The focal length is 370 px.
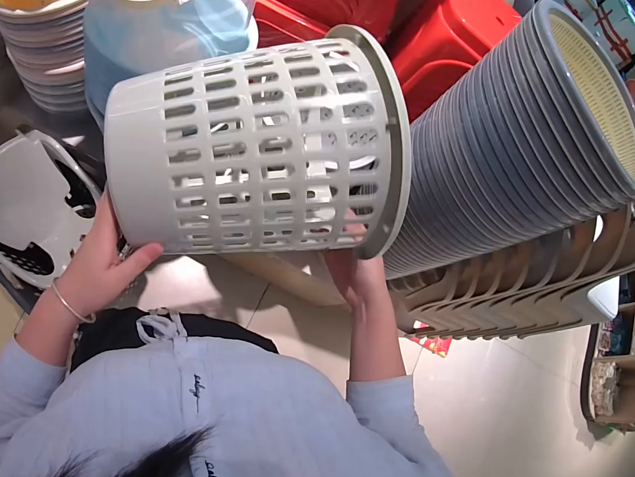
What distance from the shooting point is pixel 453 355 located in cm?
169.2

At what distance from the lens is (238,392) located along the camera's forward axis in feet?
0.904

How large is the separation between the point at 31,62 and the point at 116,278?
73.2cm

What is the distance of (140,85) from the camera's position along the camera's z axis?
0.876 ft

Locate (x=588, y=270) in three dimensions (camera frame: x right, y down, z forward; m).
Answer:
(0.498, 0.068, 0.527)

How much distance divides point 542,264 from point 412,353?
115.7 cm

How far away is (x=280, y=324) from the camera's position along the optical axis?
139.2 cm

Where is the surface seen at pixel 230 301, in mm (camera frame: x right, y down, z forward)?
(-328, 244, 1363)

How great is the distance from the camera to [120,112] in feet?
0.825

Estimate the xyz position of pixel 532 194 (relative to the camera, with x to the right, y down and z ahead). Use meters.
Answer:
(0.265, -0.047, 0.388)

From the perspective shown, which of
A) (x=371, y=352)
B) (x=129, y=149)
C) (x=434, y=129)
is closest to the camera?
(x=129, y=149)

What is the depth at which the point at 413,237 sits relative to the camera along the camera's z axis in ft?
2.102

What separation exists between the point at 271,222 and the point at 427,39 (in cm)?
57.5

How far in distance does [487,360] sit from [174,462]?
6.370 feet

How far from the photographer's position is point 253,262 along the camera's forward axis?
1414 millimetres

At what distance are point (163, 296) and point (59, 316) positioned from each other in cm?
104.5

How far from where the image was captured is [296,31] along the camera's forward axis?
2.283 feet

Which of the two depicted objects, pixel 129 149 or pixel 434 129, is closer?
pixel 129 149

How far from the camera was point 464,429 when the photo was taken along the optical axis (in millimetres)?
1742

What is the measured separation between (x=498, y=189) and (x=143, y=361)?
43.6 centimetres

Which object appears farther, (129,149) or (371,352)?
(371,352)

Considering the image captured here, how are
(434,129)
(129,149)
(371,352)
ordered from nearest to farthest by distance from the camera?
(129,149), (371,352), (434,129)
